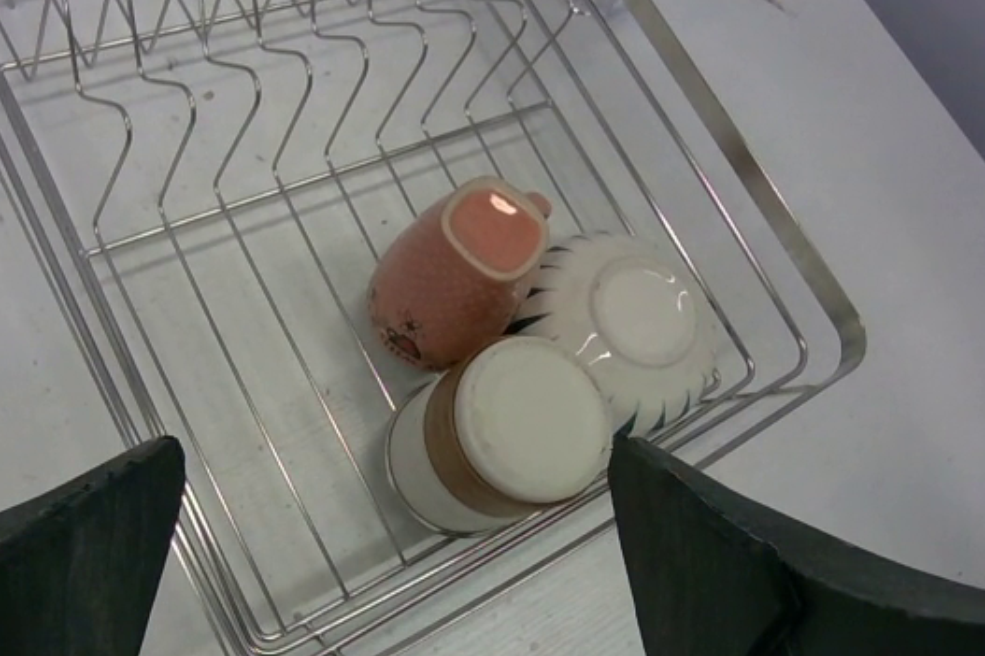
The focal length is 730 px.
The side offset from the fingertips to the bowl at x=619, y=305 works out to 9.7cm right.
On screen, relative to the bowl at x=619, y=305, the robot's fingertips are lower.
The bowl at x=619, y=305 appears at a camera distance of 33.6cm.
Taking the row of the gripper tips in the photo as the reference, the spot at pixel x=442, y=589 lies below it.
